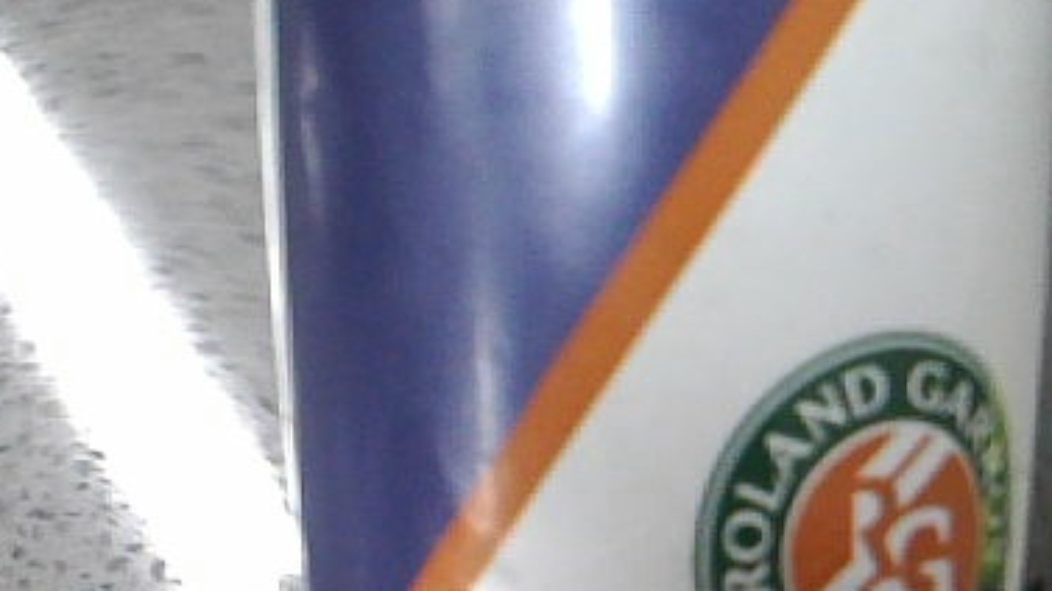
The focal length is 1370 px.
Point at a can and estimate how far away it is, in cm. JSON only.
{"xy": [659, 12], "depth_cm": 8.8}
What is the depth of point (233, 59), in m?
0.225
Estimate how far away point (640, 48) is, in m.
0.089
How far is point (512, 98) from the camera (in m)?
0.091
